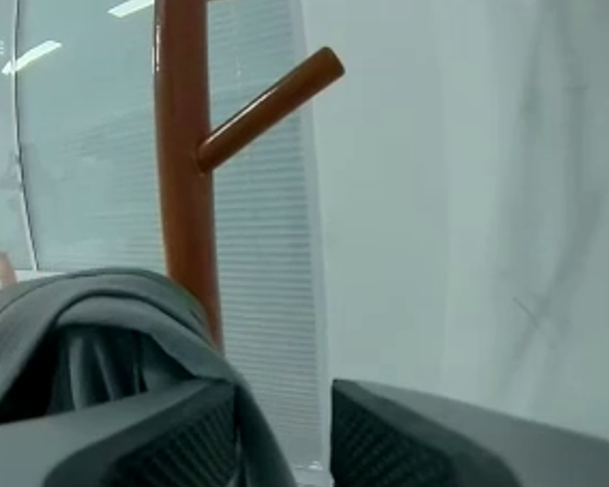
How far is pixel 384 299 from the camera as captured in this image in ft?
2.280

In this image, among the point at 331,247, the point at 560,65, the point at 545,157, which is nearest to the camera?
the point at 560,65

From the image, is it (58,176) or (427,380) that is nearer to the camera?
(427,380)

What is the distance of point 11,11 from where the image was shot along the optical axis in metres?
0.755

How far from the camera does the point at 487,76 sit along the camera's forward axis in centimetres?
34.0

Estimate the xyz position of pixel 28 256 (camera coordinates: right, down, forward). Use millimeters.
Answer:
(-997, 61, 946)

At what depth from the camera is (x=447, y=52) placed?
20.10 inches

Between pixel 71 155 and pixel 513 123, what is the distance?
1.067 meters

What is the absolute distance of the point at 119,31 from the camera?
0.702 m

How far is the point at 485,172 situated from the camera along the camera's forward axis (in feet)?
1.320

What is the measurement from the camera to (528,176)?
27.7 centimetres

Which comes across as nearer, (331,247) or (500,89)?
(500,89)

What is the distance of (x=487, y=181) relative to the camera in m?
0.396

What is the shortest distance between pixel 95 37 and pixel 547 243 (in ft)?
3.637

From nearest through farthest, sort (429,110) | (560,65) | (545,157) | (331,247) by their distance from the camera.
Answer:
(560,65), (545,157), (429,110), (331,247)

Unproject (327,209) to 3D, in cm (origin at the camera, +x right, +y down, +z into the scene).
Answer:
(4.8, -7.2, 67.7)

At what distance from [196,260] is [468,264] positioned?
0.561 meters

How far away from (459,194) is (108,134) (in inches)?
34.78

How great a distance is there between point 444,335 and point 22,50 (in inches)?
61.48

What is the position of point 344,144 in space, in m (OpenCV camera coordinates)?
(0.083, -0.201, 0.641)

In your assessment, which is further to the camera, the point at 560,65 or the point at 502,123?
the point at 502,123

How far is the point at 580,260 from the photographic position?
0.656ft

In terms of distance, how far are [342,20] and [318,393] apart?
0.894 metres
